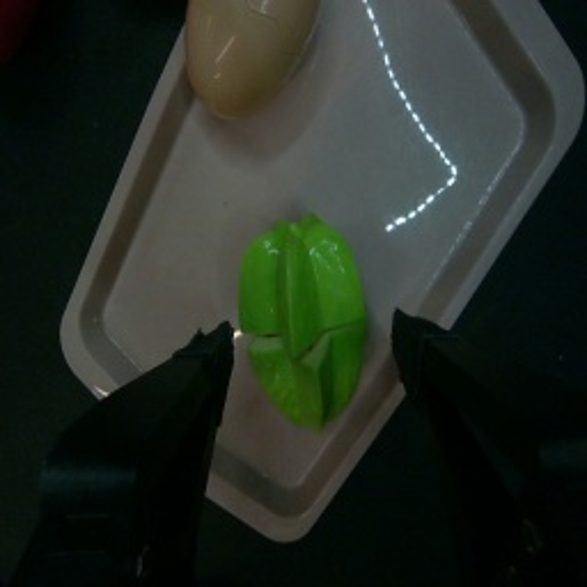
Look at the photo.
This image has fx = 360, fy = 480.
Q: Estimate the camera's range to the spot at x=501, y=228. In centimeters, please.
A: 16.1 centimetres
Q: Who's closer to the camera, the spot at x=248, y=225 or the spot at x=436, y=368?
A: the spot at x=436, y=368
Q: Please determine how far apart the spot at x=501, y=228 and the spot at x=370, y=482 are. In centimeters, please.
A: 12.1 centimetres
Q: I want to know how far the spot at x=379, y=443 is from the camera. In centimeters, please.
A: 19.8 centimetres
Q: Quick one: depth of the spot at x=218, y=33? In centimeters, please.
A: 12.5 centimetres
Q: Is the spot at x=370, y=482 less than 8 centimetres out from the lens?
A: no
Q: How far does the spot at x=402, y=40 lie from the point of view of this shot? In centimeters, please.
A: 15.7 centimetres
